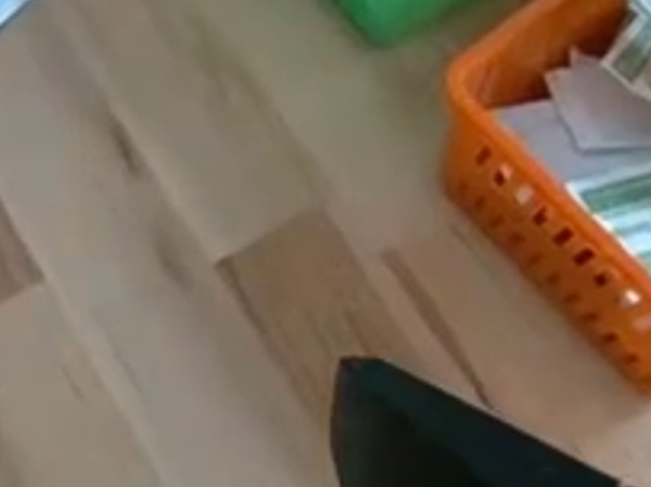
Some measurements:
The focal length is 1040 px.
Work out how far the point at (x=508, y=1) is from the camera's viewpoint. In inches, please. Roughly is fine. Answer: 14 inches
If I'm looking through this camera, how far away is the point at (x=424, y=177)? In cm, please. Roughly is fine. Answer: 33 centimeters
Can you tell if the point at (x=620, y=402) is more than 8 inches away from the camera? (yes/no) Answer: Yes
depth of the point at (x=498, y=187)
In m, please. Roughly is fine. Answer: 0.29 meters
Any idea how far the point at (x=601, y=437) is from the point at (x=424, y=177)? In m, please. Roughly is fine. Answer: 0.09 meters
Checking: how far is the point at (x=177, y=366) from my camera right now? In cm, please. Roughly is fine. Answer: 29 centimeters
